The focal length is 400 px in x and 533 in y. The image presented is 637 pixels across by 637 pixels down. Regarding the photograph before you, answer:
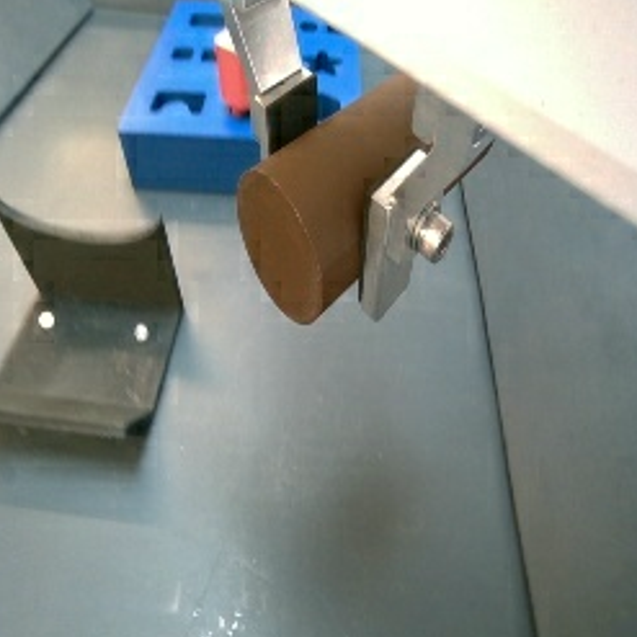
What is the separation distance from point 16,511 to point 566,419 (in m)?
0.350

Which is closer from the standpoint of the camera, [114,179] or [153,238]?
[153,238]

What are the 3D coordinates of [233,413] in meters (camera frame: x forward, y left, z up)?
(0.289, 0.061, -0.052)

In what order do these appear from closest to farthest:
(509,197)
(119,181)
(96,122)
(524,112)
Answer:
(524,112) → (509,197) → (119,181) → (96,122)

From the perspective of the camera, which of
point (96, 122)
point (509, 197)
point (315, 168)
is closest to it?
point (315, 168)

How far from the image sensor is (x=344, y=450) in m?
0.280

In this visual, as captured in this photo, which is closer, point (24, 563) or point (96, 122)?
point (24, 563)

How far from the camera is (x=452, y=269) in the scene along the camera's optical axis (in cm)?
36.9

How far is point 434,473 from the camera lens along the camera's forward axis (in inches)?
10.80

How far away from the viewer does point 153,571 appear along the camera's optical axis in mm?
237

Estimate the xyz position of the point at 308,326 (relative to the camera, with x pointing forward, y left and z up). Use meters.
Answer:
(0.330, 0.008, -0.005)

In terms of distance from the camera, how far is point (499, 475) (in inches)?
10.84

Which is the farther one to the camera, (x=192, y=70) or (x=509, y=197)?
(x=192, y=70)

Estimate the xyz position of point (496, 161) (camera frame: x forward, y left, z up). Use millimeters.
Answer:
(394, -174, 116)

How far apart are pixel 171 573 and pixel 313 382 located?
0.133 metres

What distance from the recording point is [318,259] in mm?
114

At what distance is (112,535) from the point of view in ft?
0.805

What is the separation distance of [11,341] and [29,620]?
16.4 cm

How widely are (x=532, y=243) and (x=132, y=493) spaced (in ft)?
1.078

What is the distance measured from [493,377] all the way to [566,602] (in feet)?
0.413

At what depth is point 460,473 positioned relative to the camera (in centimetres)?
27.5

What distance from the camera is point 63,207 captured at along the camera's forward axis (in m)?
0.387

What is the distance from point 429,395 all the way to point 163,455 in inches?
7.61
